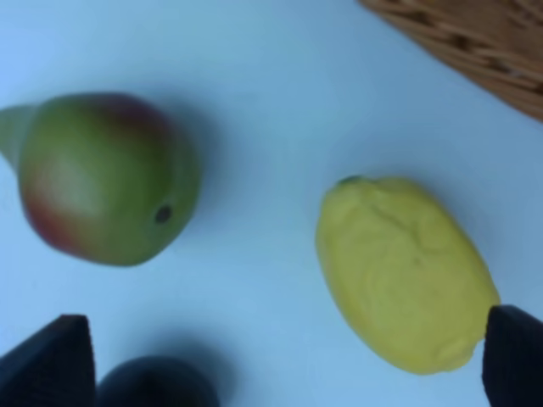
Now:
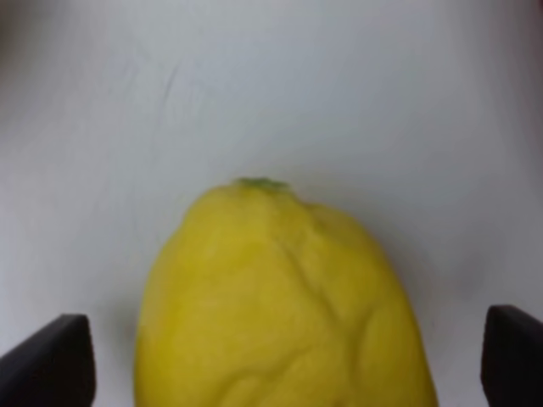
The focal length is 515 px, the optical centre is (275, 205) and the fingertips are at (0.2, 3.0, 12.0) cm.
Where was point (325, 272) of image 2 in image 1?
[391, 207]
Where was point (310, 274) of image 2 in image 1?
[384, 210]
